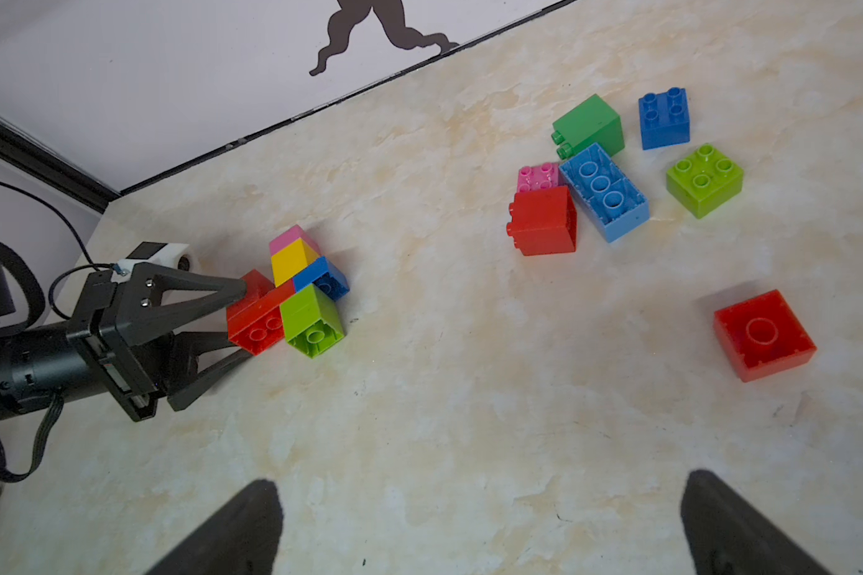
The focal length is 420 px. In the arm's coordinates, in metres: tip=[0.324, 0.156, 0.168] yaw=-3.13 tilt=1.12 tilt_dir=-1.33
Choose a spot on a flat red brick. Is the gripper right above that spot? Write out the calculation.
Flat red brick: pixel (765, 335)
Going straight down, the gripper lands at: (610, 541)
Offset right in the image ≈ 0.092 m
Offset up in the image ≈ 0.080 m
Image right, in the arm's axes = (cos(yaw), sin(yaw)) = (cos(-3.13), sin(-3.13)) = (-1.000, -0.012)
Image up, in the arm's axes = (-sin(yaw), cos(yaw)) = (0.012, -1.000)
Move = offset right × image right + offset up × image up = 0.092 × (-1.000, -0.012) + 0.080 × (0.012, -1.000) = (-0.091, -0.081) m
New position = tip + move = (0.324, 0.156) + (-0.091, -0.081) = (0.233, 0.075) m
Distance to move = √((-0.091)² + (-0.081)²) = 0.122 m
Lined up (within 0.02 m)? 0.122 ≥ 0.02, so no
